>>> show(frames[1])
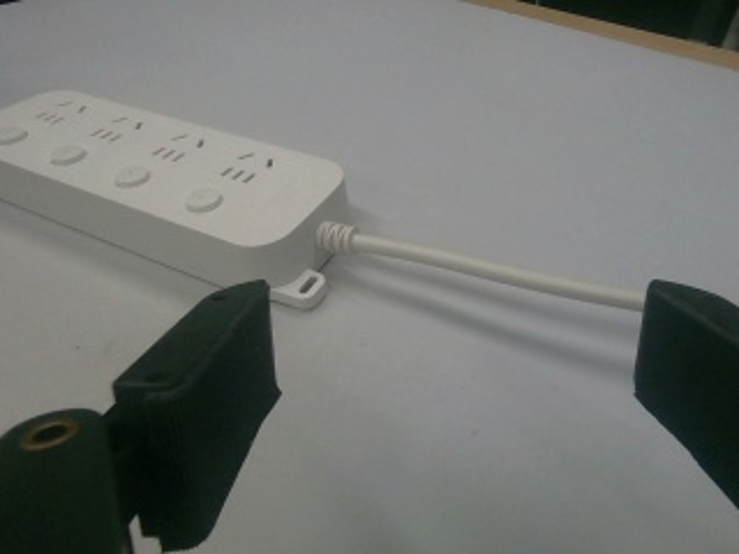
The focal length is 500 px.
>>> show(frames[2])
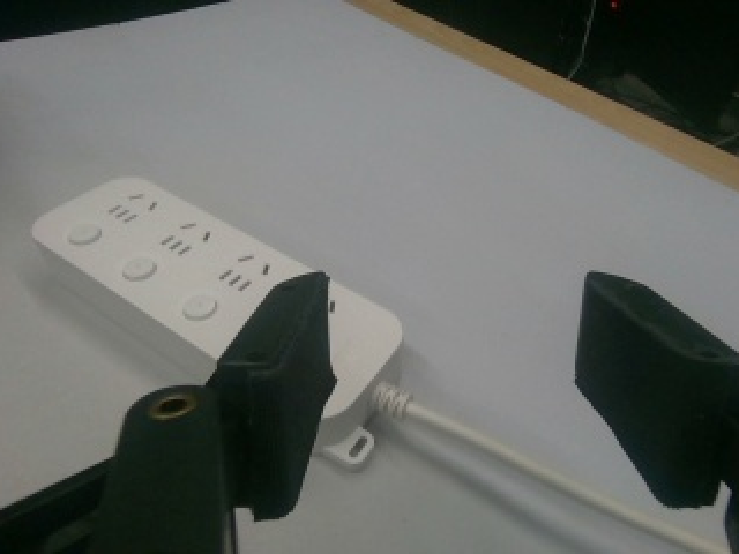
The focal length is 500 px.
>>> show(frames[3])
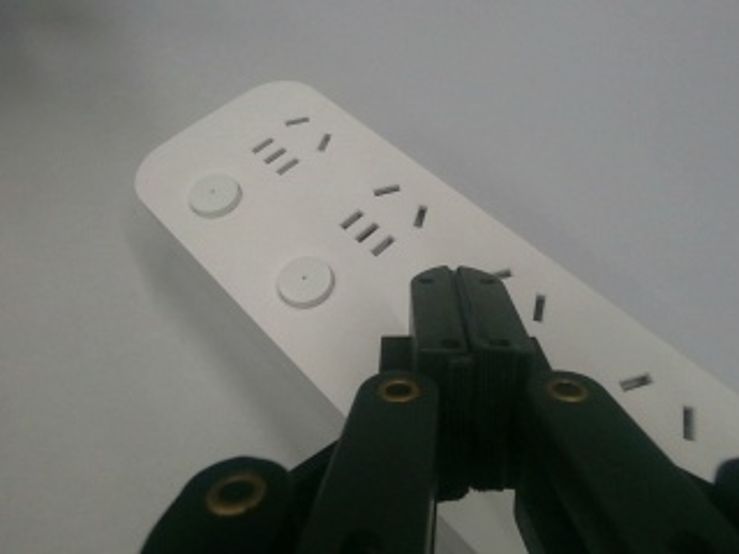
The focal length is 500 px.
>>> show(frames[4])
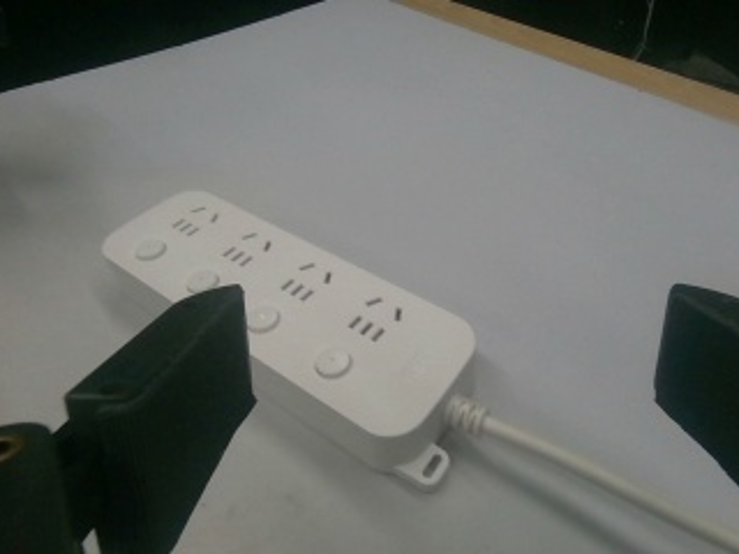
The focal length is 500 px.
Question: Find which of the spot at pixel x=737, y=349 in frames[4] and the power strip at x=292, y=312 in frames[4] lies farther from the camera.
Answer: power strip at x=292, y=312 in frames[4]

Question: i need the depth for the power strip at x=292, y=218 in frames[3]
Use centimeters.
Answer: 14.7

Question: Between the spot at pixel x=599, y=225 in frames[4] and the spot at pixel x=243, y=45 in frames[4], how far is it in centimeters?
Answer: 43.5

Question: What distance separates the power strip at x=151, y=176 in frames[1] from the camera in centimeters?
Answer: 23.5

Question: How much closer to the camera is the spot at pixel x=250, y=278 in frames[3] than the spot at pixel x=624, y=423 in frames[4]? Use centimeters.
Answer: 7.8

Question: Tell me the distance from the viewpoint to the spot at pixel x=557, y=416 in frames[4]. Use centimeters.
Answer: 22.2

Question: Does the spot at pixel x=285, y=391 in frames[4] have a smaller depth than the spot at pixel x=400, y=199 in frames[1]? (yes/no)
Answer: yes

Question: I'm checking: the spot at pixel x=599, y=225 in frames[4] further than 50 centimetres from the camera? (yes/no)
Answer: no

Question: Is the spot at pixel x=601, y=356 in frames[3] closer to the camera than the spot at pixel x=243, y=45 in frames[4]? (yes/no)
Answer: yes

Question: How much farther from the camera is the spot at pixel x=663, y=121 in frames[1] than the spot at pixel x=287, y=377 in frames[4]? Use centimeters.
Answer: 11.1

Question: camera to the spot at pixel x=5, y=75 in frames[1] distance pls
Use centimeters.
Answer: 39.9

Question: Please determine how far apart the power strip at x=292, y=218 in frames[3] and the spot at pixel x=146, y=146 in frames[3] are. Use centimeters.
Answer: 10.1

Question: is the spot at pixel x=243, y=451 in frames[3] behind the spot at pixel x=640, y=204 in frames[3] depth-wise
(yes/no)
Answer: no

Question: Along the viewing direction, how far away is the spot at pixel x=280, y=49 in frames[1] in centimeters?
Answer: 42.0

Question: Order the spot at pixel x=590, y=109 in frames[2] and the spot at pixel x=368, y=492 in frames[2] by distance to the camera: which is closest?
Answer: spot at pixel x=368, y=492 in frames[2]

